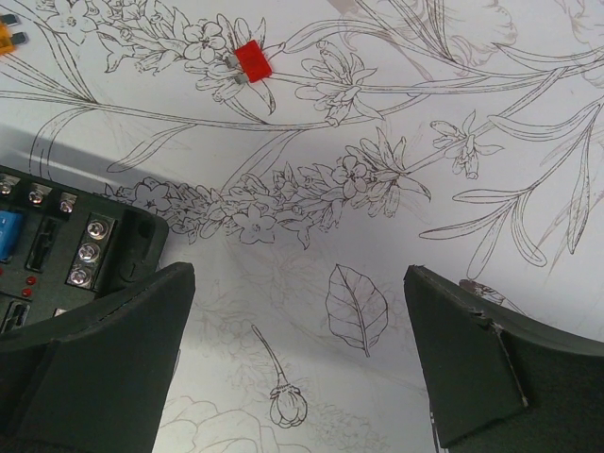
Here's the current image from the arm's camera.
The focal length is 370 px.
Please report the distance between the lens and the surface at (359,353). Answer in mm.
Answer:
Around 193 millimeters.
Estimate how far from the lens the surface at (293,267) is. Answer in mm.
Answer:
It's roughly 189 millimeters from the lens.
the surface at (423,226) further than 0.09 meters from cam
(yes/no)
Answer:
yes
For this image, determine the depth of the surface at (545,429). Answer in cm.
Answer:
Maybe 6.7 centimeters.
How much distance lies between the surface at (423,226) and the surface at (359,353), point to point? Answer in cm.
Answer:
They're about 7.6 centimeters apart.
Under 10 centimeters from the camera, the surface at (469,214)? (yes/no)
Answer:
no
